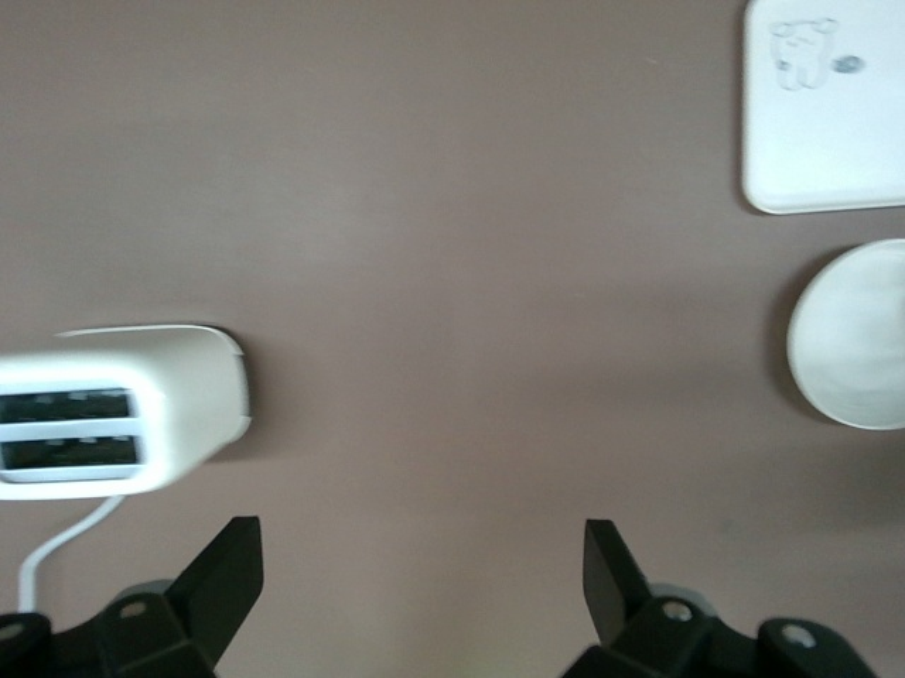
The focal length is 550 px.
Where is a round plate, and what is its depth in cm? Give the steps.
Location: (854, 355)
Edge pixels: (845, 253), (845, 424)
Size in the image = 424 - 253 = 171 px
Real size ≈ 18.3 cm
Distance = focal length · real size / size in the image = 550 · 18.3 / 171 = 58.9 cm
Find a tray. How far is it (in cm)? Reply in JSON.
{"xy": [820, 127], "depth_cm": 54.9}
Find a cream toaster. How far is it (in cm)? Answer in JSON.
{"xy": [127, 410], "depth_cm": 48.1}
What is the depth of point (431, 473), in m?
0.62
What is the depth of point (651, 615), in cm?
10.5
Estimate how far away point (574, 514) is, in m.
0.63
